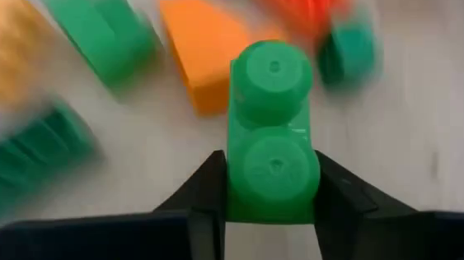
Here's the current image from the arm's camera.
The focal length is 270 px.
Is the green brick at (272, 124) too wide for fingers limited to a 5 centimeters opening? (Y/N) N
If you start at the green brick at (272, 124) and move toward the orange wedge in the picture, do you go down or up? up
